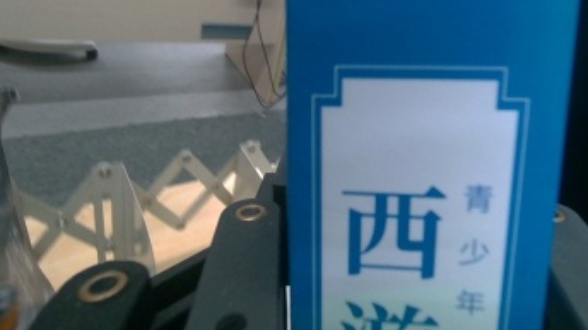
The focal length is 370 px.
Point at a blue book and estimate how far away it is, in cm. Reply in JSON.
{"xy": [433, 7], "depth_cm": 5.2}
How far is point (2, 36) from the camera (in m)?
1.167
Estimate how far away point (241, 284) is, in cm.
6.1
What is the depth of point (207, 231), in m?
0.470
